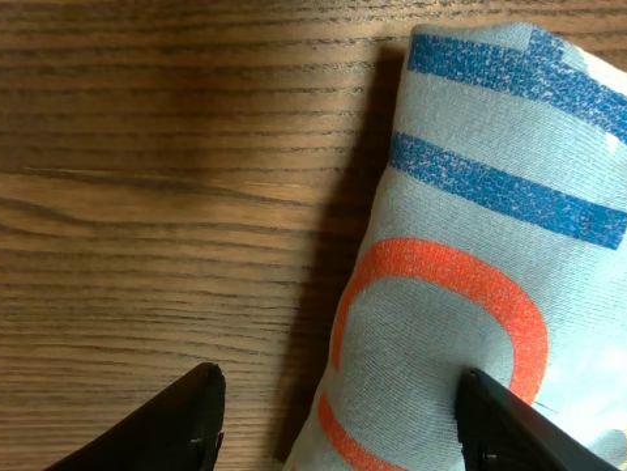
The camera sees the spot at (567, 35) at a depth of 113 millimetres.
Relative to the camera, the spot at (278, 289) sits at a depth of 137 millimetres.
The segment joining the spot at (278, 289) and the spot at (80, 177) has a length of 64 millimetres.
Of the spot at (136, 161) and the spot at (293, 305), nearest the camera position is the spot at (136, 161).
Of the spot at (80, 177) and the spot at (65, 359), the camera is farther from the spot at (65, 359).
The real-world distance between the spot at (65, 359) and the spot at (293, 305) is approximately 75 millimetres.
